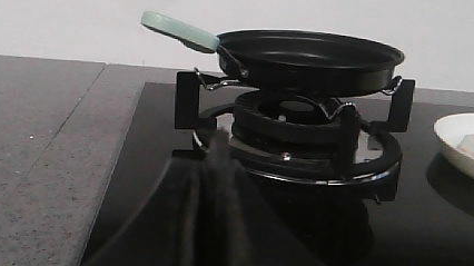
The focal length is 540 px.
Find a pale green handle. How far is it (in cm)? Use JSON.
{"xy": [177, 30], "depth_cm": 37.2}
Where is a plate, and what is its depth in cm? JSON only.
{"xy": [454, 131], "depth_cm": 50.4}
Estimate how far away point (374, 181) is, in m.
0.415
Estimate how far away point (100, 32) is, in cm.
72.9
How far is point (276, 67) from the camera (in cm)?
38.5
